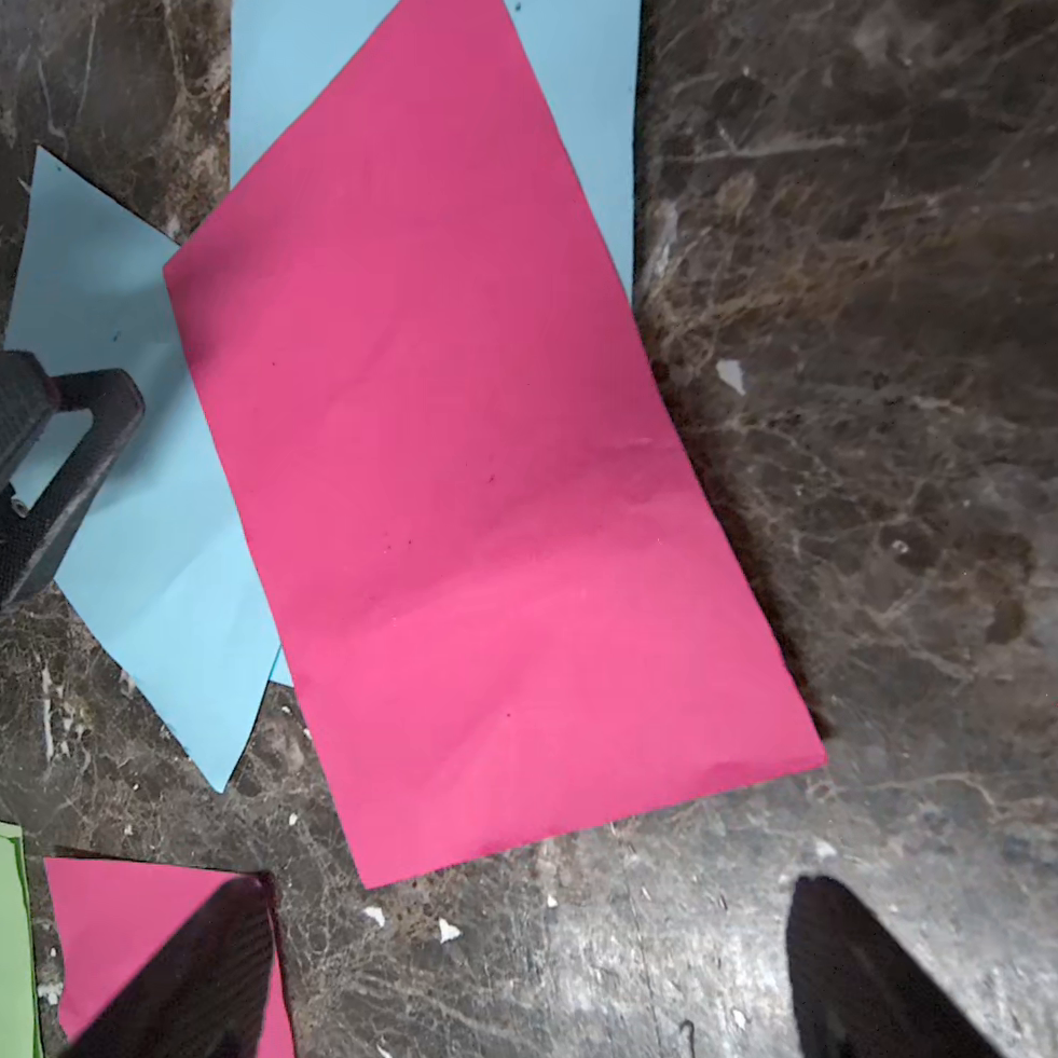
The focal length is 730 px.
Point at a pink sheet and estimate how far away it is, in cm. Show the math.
Position in the image: (537, 663)
Endpoints: (296, 122), (597, 825)
Span in pixels = sqrt((597 - 296)**2 + (825 - 122)**2) = 765 px
Physical span ~ 20.8 cm
Distance from the camera = focal length * physical span / span in pixels = 730 * 20.8 / 765 = 19.8 cm
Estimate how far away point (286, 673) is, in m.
0.238
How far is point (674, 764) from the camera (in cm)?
16.6
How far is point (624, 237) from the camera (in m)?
0.170
